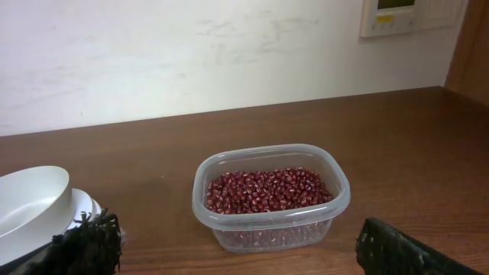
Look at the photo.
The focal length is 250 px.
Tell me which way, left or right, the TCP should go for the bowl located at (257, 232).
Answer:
Right
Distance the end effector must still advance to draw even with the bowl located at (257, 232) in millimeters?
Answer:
110 mm
